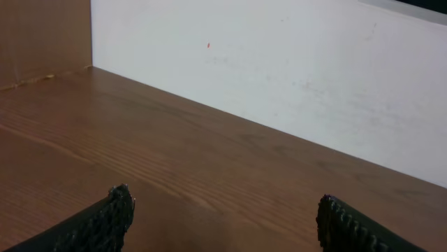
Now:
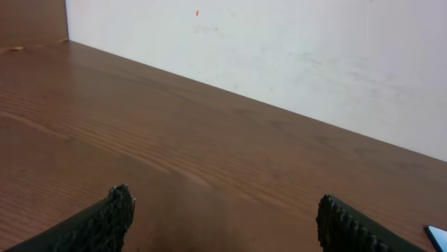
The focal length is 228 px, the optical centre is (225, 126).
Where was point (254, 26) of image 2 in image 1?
[261, 58]
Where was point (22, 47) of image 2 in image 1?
[53, 75]
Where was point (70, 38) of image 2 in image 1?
[94, 65]
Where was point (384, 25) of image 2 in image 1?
[382, 60]
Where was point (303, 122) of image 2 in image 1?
[306, 147]
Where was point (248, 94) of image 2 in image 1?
[255, 119]
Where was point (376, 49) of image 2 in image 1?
[376, 81]
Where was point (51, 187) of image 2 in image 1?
[79, 209]
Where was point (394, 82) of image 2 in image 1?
[394, 111]
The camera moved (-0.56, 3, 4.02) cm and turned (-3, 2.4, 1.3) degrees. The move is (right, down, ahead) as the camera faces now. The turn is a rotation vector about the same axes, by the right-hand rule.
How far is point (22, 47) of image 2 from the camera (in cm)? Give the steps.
Match in image 1: (53, 75)
Lens distortion: small
Corrected for the turn = (53, 75) rotated by (3, -2.4, -1.3) degrees = (34, 65)
Parallax in y = 65 - 47 = 18 px
Pixels from centre = 65 - 126 = -61 px
Depth = (focal length * move down - pixels from centre * move ahead) / parallax = (228 * 3 - (-61) * 4.02) / 18 = (684 - (-245.22)) / 18 = 929.22 / 18 = 51.6 cm
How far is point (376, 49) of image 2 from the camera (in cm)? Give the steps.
Match in image 1: (376, 81)
Lens distortion: small
Corrected for the turn = (376, 81) rotated by (3, -2.4, -1.3) degrees = (363, 67)
Parallax in y = 67 - 49 = 18 px
Pixels from centre = 67 - 126 = -59 px
Depth = (focal length * move down - pixels from centre * move ahead) / parallax = (228 * 3 - (-59) * 4.02) / 18 = (684 - (-237.18)) / 18 = 921.18 / 18 = 51.2 cm
